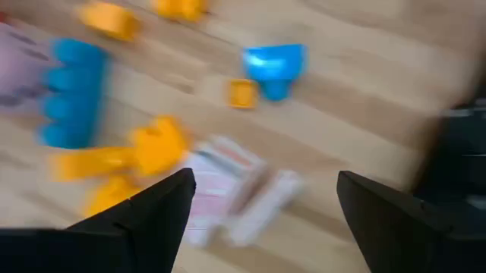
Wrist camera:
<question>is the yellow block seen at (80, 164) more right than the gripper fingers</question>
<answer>no</answer>
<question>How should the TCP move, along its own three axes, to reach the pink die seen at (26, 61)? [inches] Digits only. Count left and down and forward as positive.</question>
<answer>10.2, -1.5, 7.7</answer>
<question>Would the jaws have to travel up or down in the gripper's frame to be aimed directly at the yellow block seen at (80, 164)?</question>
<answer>down</answer>
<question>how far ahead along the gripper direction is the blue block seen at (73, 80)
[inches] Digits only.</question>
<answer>7.4</answer>
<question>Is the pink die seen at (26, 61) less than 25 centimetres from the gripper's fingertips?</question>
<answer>no</answer>
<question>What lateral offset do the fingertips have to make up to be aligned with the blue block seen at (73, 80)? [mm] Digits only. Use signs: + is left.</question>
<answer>204</answer>
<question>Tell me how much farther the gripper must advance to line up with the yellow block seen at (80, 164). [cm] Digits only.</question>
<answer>14.8</answer>
